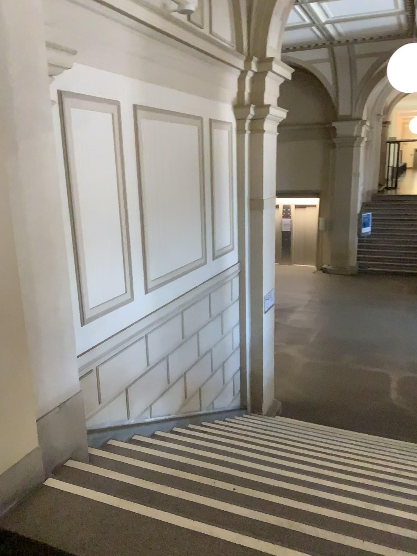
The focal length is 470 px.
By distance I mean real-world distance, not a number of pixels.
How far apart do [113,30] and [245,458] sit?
10.2 feet

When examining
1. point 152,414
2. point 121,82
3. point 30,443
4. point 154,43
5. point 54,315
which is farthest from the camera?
point 152,414

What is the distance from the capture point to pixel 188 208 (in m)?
4.48

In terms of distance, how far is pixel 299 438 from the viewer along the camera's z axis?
4.40m

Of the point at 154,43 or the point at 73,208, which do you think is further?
the point at 154,43

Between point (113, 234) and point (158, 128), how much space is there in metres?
1.11

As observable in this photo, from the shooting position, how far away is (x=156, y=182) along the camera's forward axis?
3.89 metres

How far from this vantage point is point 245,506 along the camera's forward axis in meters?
2.23

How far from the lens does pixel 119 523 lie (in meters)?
1.92

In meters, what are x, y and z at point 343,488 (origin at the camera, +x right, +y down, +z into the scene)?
(0.82, 1.30, 2.84)

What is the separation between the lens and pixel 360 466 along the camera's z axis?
353 centimetres

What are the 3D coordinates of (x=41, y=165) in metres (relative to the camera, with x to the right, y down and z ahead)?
(-0.82, -0.54, 2.27)

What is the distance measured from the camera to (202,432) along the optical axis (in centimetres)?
407

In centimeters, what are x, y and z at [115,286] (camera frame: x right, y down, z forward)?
(-70, 8, 343)

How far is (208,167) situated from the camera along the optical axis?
15.9ft

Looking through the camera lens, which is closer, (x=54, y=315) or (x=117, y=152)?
(x=54, y=315)

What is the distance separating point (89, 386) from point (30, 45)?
6.86ft

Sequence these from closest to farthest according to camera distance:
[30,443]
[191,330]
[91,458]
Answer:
1. [30,443]
2. [91,458]
3. [191,330]

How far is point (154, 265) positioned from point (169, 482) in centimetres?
190

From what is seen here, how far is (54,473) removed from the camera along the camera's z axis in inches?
95.9

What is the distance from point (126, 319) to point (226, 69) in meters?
2.99

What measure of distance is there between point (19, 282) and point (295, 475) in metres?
2.12

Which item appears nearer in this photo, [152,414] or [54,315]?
[54,315]
